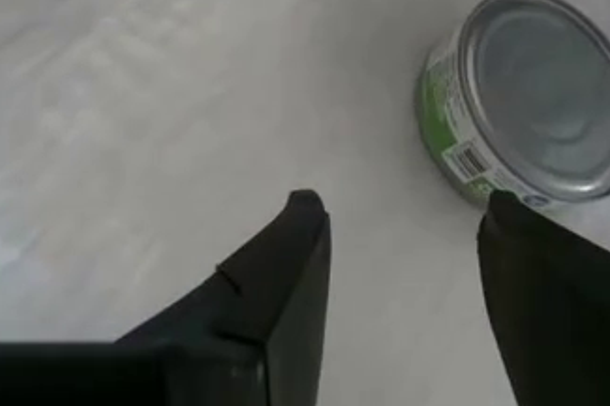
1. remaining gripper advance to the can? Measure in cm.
11.0
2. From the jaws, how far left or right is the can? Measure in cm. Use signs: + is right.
5.6
